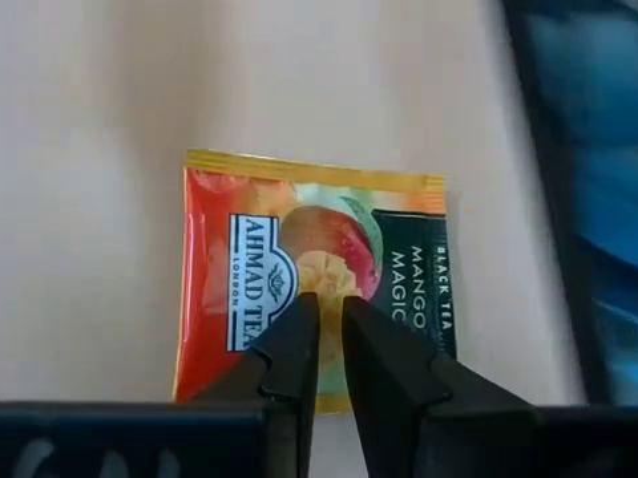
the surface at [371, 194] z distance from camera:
11.5 cm
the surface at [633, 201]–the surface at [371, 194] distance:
10.3 cm
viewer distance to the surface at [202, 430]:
3.4 cm
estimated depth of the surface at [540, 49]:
15.0 cm
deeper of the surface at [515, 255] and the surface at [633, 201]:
The surface at [633, 201]
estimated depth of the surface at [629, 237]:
15.1 cm
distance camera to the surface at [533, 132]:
14.4 cm
